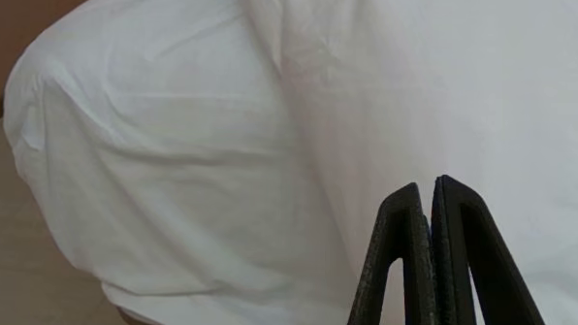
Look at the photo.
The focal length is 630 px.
The surface at (287, 270) and the surface at (89, 181) are 0.203 m apart.
Looking at the surface at (211, 244) and the surface at (356, 156), what sits nearer the lens is the surface at (356, 156).
Along the camera's viewing axis, the surface at (566, 125) is 0.380 m out.
The camera is separated from the surface at (227, 202) by 0.548 m.
In camera coordinates, the surface at (287, 270) has a depth of 0.544 m.
In camera coordinates, the surface at (203, 49) has a depth of 0.537 m.
The range from the camera to the surface at (89, 181) is 0.604 m.
